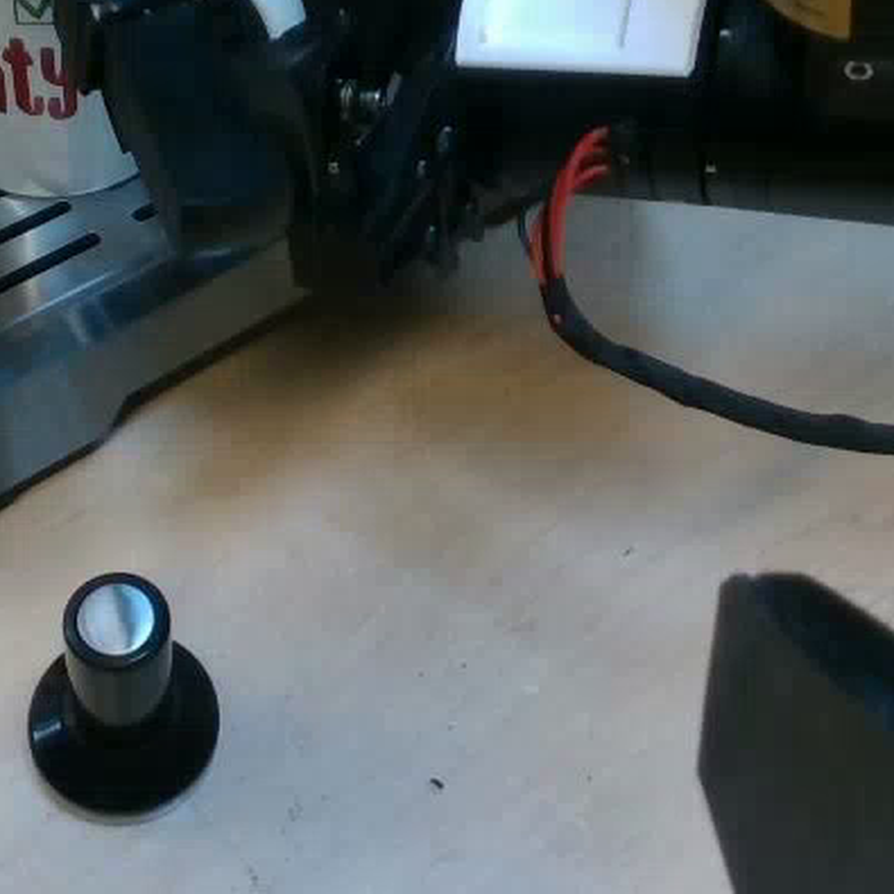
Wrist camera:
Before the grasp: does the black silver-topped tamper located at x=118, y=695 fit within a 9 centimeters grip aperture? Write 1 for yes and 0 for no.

1

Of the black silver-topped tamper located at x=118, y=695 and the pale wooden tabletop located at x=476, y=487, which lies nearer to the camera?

black silver-topped tamper

